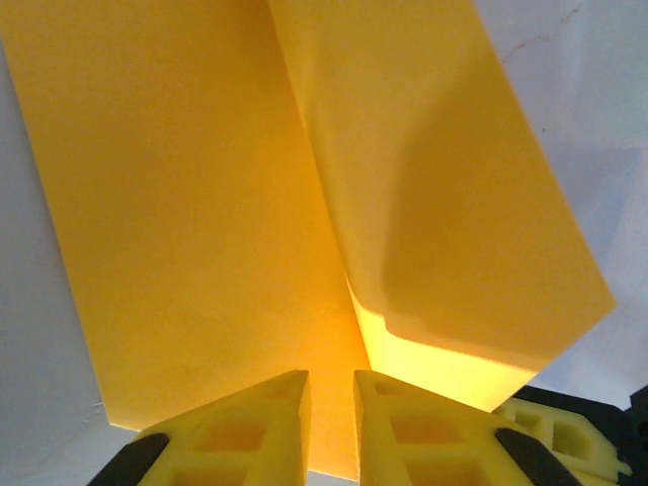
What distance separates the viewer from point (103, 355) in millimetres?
85

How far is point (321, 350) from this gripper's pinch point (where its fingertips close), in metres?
0.03

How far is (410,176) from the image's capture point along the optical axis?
98 mm

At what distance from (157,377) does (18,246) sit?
0.134ft

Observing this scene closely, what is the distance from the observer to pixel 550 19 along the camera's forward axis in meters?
0.16

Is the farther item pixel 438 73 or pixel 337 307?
pixel 337 307

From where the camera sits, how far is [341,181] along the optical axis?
11.1 centimetres

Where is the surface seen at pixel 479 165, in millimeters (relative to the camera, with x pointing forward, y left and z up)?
(92, -36, 18)

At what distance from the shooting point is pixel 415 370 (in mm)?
108

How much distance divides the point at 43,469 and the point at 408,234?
0.318 feet

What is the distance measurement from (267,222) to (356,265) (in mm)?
30

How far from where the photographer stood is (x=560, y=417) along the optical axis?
126 millimetres

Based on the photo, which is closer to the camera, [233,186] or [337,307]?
[233,186]

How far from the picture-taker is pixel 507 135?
3.60 inches

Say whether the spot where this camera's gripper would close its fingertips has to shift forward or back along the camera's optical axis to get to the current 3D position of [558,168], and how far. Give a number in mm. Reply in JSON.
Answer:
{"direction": "forward", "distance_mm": 100}

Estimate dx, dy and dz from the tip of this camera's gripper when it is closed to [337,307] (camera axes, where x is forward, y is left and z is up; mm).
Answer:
(26, -2, 15)

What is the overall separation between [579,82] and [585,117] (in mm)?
21

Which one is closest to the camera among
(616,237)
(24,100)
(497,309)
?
(24,100)

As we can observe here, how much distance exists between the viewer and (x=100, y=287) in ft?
0.27

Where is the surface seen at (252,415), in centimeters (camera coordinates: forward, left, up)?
(7.1, 1.3, -3.1)

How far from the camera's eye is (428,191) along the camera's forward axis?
9.7 cm

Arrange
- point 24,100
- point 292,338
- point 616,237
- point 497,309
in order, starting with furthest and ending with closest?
1. point 616,237
2. point 292,338
3. point 497,309
4. point 24,100

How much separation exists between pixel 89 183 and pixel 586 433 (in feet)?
0.50

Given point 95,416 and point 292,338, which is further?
point 292,338

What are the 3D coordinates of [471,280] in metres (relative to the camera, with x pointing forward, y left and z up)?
(0.094, -0.035, -0.009)

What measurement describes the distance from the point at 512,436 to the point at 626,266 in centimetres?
30.9

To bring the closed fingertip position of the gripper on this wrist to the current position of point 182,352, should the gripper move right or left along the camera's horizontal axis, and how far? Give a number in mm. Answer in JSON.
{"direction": "left", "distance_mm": 36}
